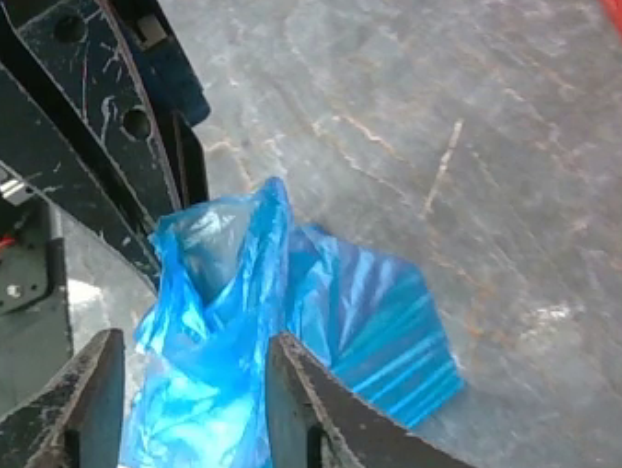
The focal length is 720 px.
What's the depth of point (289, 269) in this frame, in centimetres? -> Around 21.4 centimetres.
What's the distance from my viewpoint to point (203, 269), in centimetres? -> Approximately 20.9 centimetres.
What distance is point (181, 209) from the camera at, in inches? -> Around 8.2 inches.
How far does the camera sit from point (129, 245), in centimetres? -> Depth: 20.5 centimetres.
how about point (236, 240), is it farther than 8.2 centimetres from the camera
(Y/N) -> Y
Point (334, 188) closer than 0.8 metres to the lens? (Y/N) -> Y
